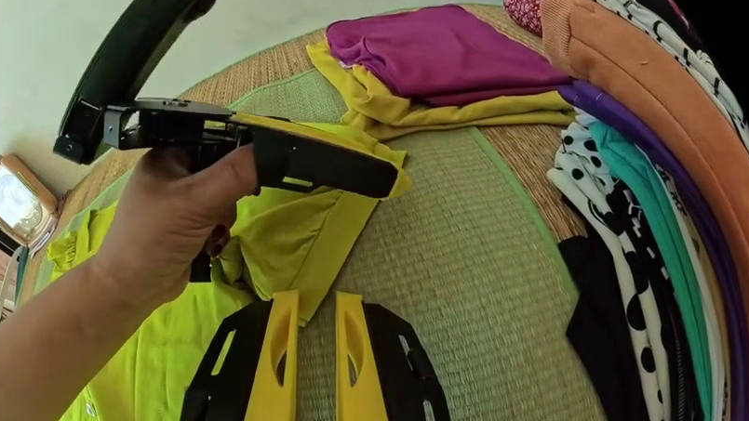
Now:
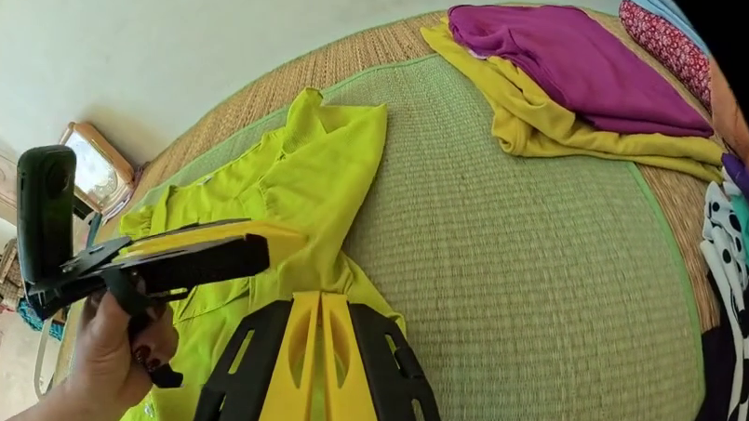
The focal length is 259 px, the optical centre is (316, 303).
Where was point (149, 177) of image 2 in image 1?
[72, 205]
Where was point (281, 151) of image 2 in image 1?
hidden
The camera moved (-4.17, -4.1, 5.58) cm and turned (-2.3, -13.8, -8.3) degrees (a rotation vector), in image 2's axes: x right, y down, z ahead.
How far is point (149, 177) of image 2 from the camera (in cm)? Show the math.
Same point in image 1: (72, 205)
Lens distortion: too large to triangulate
Depth by eye ~ 67.9 cm
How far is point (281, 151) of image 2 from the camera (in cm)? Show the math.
Same point in image 1: hidden, so can't triangulate
Depth by eye ~ 30.5 cm
